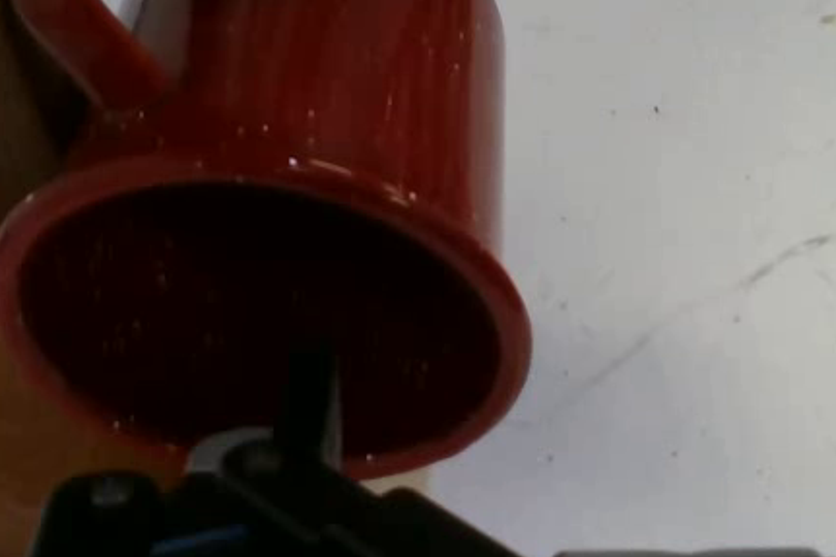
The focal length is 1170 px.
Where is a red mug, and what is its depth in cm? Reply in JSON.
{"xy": [280, 177], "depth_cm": 18.3}
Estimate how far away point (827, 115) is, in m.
0.35
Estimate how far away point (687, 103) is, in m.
0.35
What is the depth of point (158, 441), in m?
0.24
